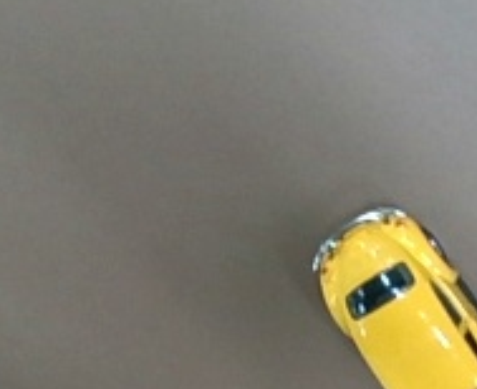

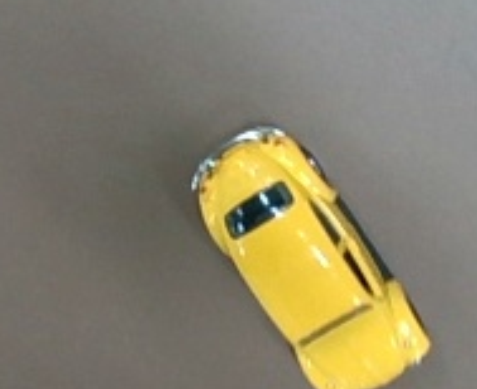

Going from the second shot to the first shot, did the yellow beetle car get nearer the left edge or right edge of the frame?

right edge

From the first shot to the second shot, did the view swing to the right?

yes

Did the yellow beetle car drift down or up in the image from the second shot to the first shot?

down

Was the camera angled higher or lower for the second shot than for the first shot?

lower

